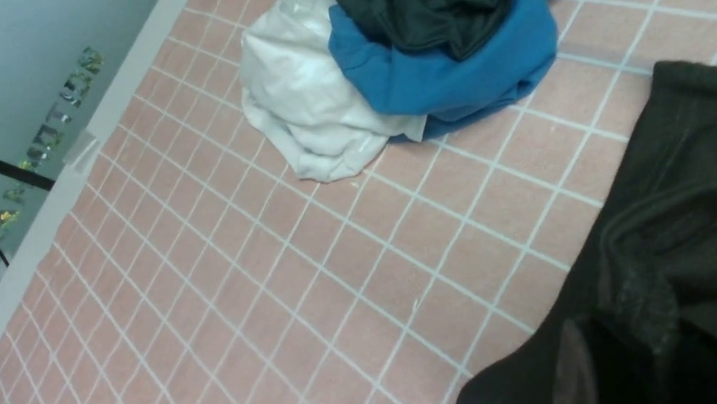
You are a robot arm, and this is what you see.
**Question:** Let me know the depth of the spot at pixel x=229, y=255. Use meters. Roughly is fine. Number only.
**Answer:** 0.54

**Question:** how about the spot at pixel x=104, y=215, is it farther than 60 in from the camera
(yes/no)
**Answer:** no

